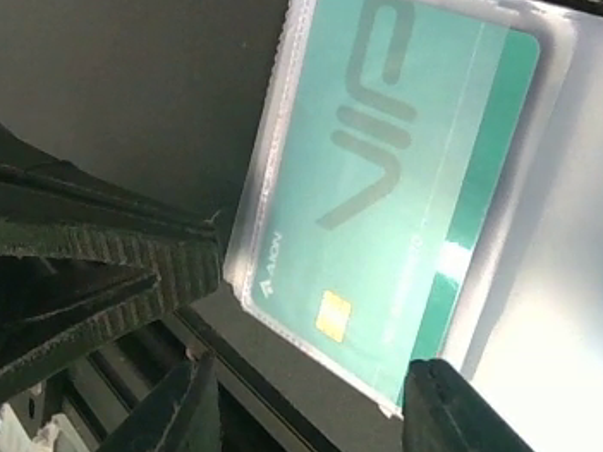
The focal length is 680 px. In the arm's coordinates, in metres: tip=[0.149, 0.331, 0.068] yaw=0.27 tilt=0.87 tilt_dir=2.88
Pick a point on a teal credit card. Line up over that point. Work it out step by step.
Teal credit card: at (411, 91)
Where the gripper would land: (496, 323)
Gap right in the image ≈ -0.019 m
Gap up in the image ≈ 0.045 m
Image right, in the arm's axes = (cos(yaw), sin(yaw)) = (cos(0.27), sin(0.27)) = (0.964, 0.267)
Image up, in the arm's axes = (-sin(yaw), cos(yaw)) = (-0.267, 0.964)
Move = gap right · image right + gap up · image up = -0.019 · (0.964, 0.267) + 0.045 · (-0.267, 0.964) = (-0.030, 0.038) m
Target = tip + move = (0.149, 0.331) + (-0.030, 0.038) = (0.119, 0.369) m
Distance to move = √((-0.030)² + 0.038²) = 0.048 m
Already lined up (within 0.02 m)? 0.048 ≥ 0.02, so no
